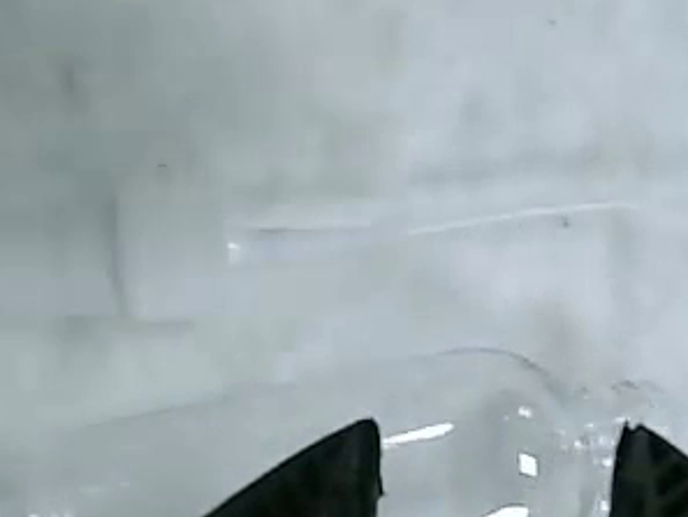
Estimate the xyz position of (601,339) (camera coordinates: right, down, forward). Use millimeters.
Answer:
(52, 16, 206)

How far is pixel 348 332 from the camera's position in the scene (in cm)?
20.1

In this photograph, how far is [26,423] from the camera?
193 millimetres

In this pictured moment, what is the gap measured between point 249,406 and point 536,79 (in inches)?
3.30

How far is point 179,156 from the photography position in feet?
0.644

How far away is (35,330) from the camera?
193 mm

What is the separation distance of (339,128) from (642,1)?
0.065m

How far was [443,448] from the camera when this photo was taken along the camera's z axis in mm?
200

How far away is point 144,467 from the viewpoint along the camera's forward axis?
195 mm

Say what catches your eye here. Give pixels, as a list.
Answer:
- clear bottle [186,485]

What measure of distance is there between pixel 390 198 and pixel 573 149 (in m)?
0.038

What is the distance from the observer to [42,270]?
0.193 m

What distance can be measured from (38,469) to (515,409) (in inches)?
3.50

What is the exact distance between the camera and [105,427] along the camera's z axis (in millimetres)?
195

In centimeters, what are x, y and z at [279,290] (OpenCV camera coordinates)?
(-1.2, 0.6, 19.9)
